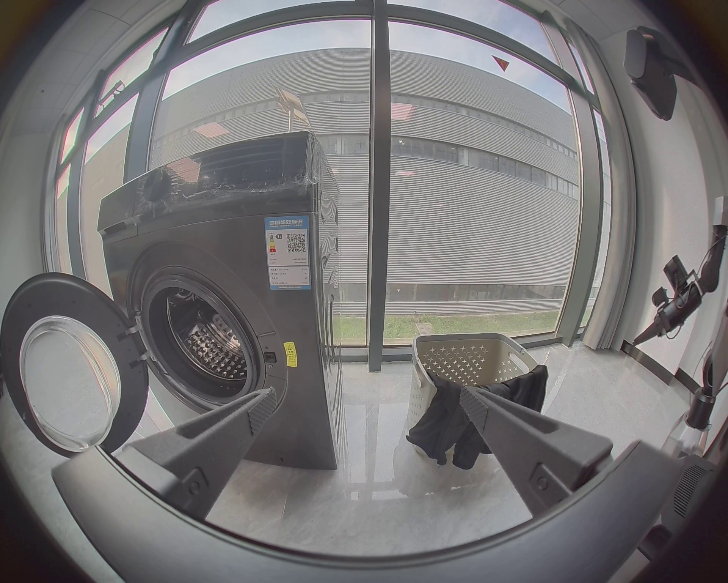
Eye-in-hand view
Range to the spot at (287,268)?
28.8 centimetres.
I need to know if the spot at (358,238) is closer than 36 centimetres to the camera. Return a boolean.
False
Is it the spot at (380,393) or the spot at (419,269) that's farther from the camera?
The spot at (419,269).
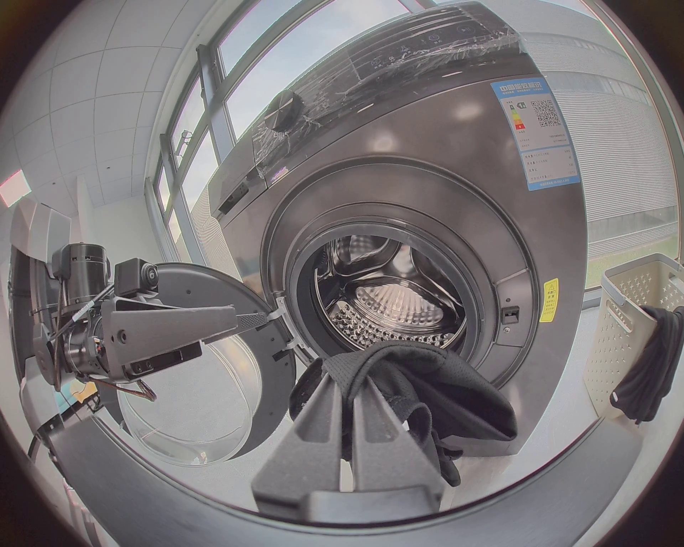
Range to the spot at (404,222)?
20.0 centimetres.
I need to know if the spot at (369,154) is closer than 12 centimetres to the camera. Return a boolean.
False
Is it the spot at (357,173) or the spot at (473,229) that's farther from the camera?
The spot at (357,173).
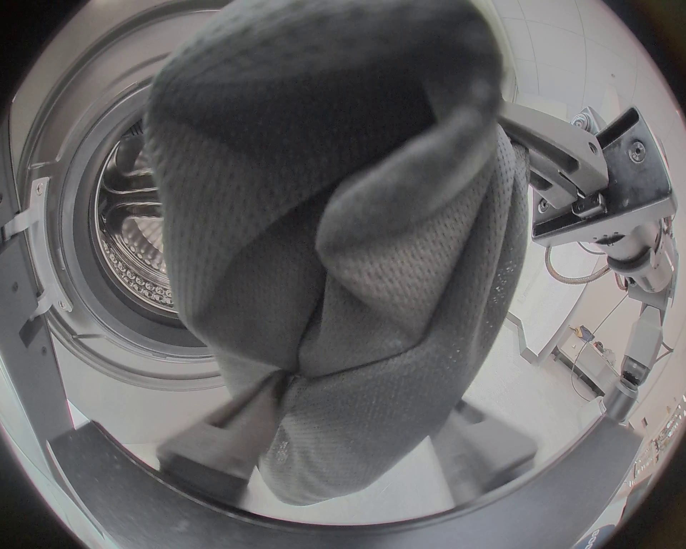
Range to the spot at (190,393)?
20.9 centimetres.
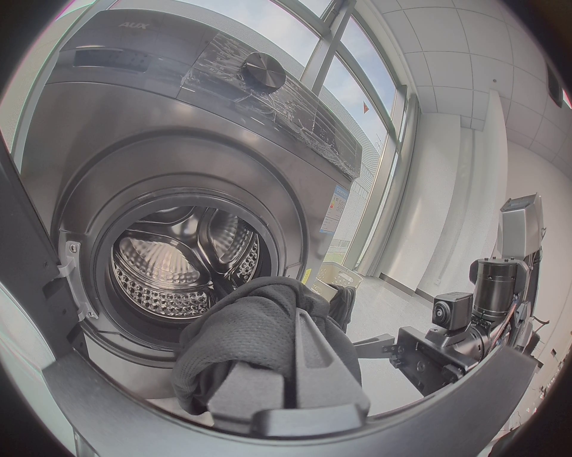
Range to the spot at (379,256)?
196.4 centimetres.
